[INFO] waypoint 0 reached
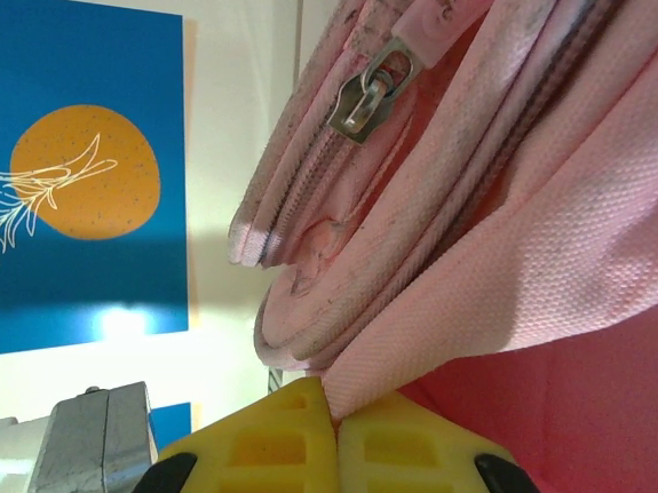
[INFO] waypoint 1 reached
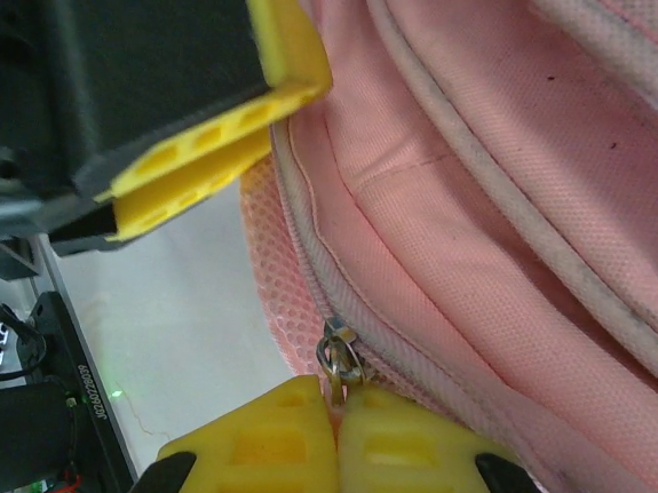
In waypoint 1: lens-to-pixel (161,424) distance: 0.267 metres.
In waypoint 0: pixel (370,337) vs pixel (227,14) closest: Pixel (370,337).
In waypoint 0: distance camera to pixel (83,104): 0.505 metres.
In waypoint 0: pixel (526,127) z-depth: 0.074 metres.
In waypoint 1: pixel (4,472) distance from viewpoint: 0.262 metres.
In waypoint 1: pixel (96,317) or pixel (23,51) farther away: Pixel (96,317).
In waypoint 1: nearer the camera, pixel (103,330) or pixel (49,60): Pixel (49,60).
